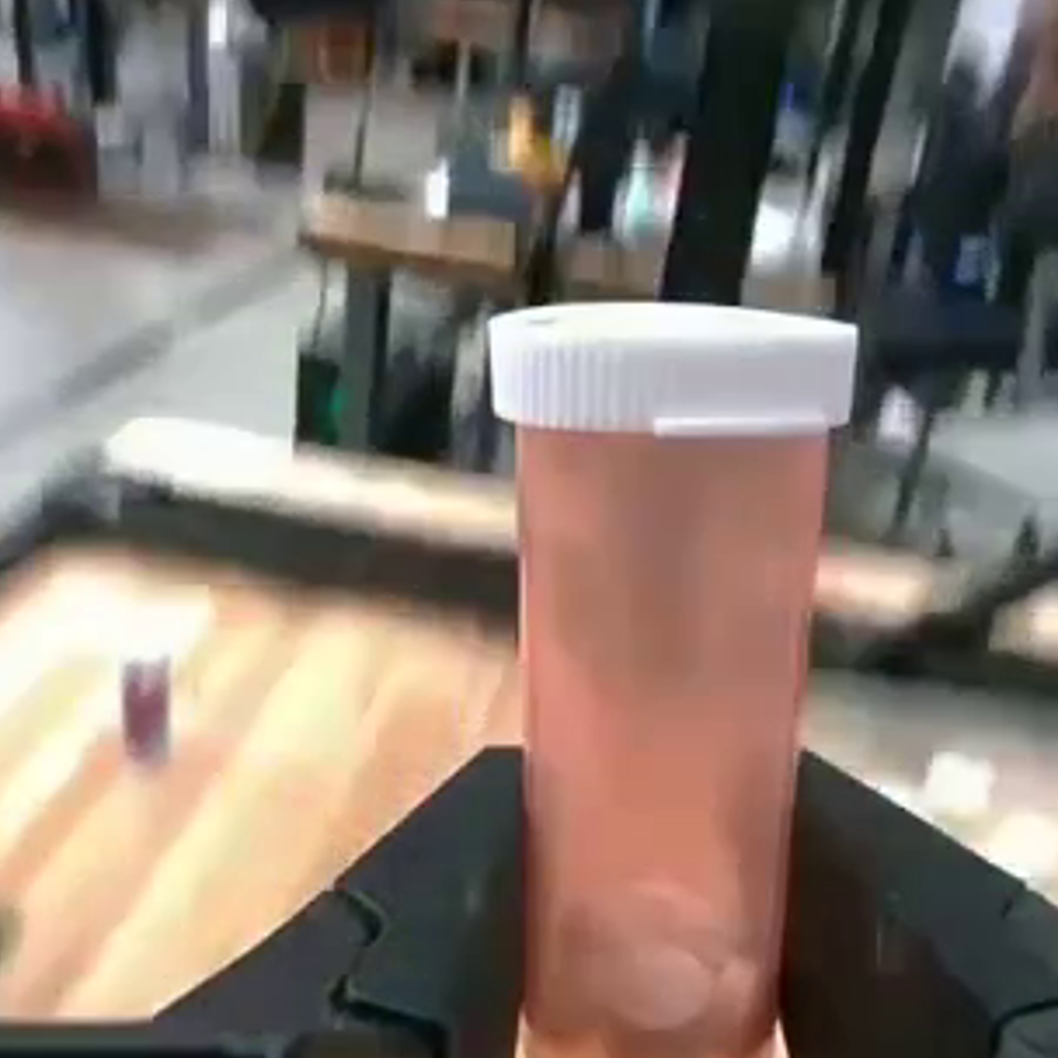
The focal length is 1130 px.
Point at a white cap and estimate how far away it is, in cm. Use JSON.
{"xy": [676, 370], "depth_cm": 7.6}
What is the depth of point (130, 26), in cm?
492.5
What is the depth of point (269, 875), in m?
0.474
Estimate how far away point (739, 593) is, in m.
0.082
